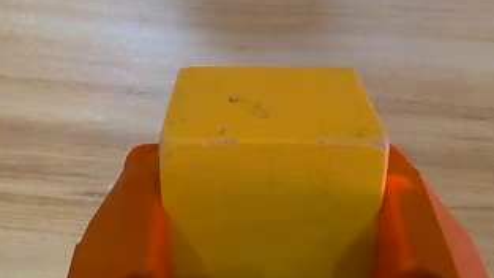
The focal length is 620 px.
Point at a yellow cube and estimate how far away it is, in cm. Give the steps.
Pixel: (273, 154)
Edges: (161, 188), (382, 188)
Apparent span = 382 - 161 = 221 px
Real span ≈ 4.2 cm
Distance from the camera = focal length * real span / apparent span = 620 * 4.2 / 221 = 11.8 cm
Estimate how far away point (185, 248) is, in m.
0.124
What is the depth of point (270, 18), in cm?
19.9
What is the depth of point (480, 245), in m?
0.237
